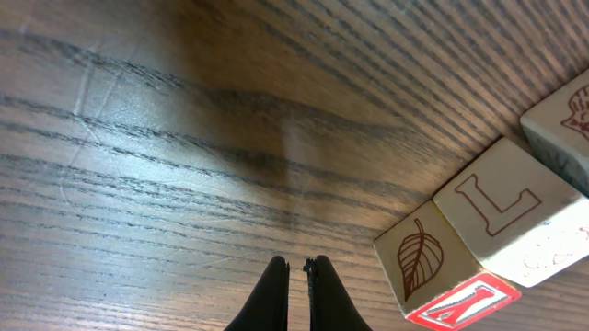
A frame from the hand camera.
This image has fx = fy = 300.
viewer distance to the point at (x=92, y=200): 8.6 centimeters
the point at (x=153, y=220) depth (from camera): 9.4 centimeters
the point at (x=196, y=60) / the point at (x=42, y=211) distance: 6.6 centimeters
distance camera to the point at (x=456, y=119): 8.8 centimeters
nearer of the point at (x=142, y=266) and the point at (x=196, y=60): The point at (x=196, y=60)
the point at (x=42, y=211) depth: 8.6 centimeters
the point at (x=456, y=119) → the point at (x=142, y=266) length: 11.6 centimeters
